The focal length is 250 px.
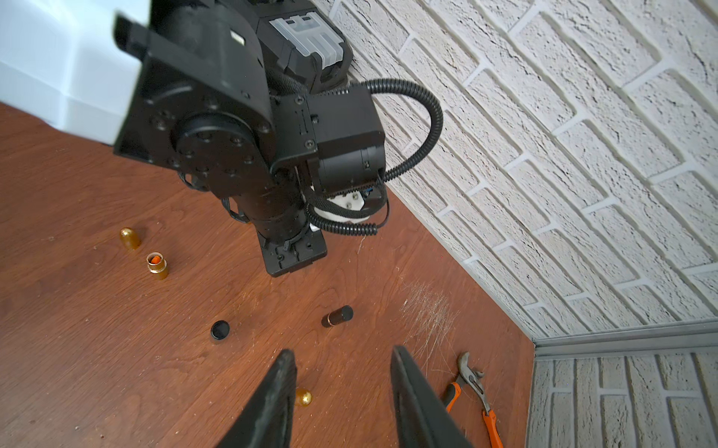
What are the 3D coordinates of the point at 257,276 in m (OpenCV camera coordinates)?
(-0.144, 0.085, 0.411)

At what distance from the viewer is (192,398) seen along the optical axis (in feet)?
1.034

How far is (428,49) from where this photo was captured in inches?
18.73

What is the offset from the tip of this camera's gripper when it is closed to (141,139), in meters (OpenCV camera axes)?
(-0.090, -0.084, 0.015)

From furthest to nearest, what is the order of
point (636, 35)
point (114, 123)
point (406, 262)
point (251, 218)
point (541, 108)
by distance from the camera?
point (406, 262), point (541, 108), point (636, 35), point (251, 218), point (114, 123)

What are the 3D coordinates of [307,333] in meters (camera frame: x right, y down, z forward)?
(-0.064, 0.172, 0.408)

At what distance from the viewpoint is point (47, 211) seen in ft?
1.074

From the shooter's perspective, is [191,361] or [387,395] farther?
[387,395]

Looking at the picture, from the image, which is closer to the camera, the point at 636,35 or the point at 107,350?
the point at 107,350

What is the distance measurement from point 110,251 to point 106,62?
356mm

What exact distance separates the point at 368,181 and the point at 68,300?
38.5 centimetres

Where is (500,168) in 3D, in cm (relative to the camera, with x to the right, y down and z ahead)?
(31.1, -9.7, 51.0)

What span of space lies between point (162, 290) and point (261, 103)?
1.104 feet

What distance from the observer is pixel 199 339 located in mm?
342

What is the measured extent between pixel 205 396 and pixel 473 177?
588 mm

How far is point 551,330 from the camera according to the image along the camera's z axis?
63.1 centimetres

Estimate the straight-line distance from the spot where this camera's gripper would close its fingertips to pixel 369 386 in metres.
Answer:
0.384

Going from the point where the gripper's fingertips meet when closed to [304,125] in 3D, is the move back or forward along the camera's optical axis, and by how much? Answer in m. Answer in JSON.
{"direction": "forward", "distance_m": 0.064}

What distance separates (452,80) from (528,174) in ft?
0.734

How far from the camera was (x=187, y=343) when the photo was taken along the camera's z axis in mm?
335

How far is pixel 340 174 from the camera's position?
18.0 centimetres

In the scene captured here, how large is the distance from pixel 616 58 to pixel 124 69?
0.552 m

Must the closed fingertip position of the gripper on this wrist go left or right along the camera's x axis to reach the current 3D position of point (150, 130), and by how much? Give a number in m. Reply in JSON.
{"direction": "left", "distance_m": 0.085}

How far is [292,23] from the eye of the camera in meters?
0.439

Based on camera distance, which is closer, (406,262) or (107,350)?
(107,350)

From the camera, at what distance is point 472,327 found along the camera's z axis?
1.865 feet

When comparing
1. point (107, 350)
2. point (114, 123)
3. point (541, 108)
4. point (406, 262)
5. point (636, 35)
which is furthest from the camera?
point (406, 262)
